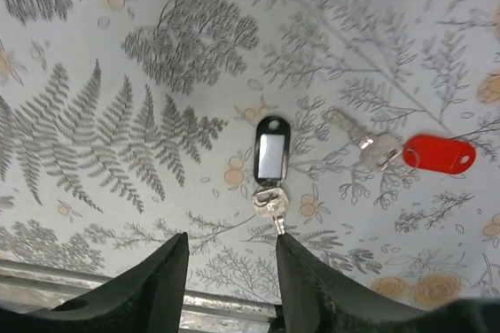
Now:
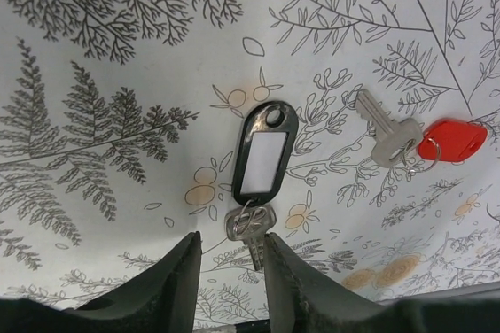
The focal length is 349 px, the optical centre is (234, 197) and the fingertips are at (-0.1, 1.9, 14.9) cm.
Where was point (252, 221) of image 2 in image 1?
[271, 202]
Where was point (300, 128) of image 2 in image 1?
[294, 135]
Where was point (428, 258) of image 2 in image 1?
[473, 283]
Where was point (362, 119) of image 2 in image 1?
[342, 131]
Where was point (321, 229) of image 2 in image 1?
[333, 222]
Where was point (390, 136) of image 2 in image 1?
[371, 145]
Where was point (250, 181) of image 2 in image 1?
[263, 169]
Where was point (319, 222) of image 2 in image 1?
[330, 214]
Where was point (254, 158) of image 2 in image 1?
[264, 152]
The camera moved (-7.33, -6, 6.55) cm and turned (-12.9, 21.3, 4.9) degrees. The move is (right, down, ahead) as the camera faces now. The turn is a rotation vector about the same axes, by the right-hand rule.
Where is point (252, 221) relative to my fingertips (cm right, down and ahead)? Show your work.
In image 1: (271, 202)
Lens distortion: small
Without the rotation = (271, 202) rotated by (12.9, -21.3, -4.9) degrees = (134, 123)
Parallax in x = 134 − 252 = -118 px
Pixels from centre = 134 − 234 = -100 px
Depth = (focal length × move right − pixels from centre × move ahead) / parallax = (349 × (-7.33) − (-100) × 6.55) / (-118) = (-2558.17 − (-655)) / (-118) = -1903.17 / (-118) = 16.1 cm
Right of the camera = (x − centre x) × depth / focal length = (252 − 234) × 16.1 / 349 = 0.8 cm
Down from the camera = (y − centre y) × depth / focal length = (221 − 197) × 16.1 / 349 = 1.1 cm
Offset = (right, down, depth) − fingertips = (0.8, 1.1, 16.1) − (-0.1, 1.9, 14.9) = (0.9, -0.8, 1.2) cm
Between the fingers? maybe
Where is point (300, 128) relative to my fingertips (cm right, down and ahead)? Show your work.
In image 1: (294, 135)
Lens distortion: small
Without the rotation = (294, 135) rotated by (12.9, -21.3, -4.9) degrees = (152, 48)
Parallax in x = 152 − 300 = -148 px
Pixels from centre = 152 − 234 = -82 px
Depth = (focal length × move right − pixels from centre × move ahead) / parallax = (349 × (-7.33) − (-82) × 6.55) / (-148) = (-2558.17 − (-537.1)) / (-148) = -2021.07 / (-148) = 13.7 cm
Right of the camera = (x − centre x) × depth / focal length = (300 − 234) × 13.7 / 349 = 2.6 cm
Down from the camera = (y − centre y) × depth / focal length = (128 − 197) × 13.7 / 349 = -2.7 cm
Offset = (right, down, depth) − fingertips = (2.6, -2.7, 13.7) − (-0.1, 1.9, 14.9) = (2.7, -4.6, -1.2) cm
Between the fingers? no
